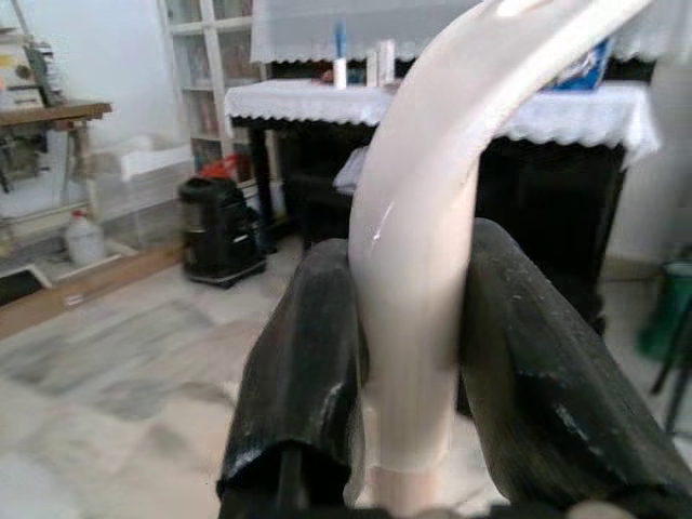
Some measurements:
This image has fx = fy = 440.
For this photo, is pixel (129, 481) or the dustpan handle @ (431, 237) closer to the camera?
Answer: The dustpan handle @ (431, 237)
Ranking pixel (414, 71) and pixel (532, 135) by distance from the camera, which comes out farther?
Answer: Pixel (532, 135)
Less than 5 cm between the lens and pixel (361, 257)?
Answer: Nope
Can you estimate how far pixel (361, 257) is from the dustpan handle @ (431, 237) in cm?
Answer: 1.3 cm
